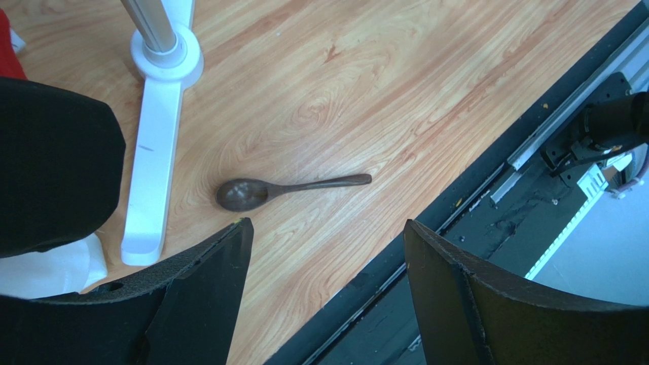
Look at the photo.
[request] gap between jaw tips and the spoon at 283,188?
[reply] approximately 186 millimeters
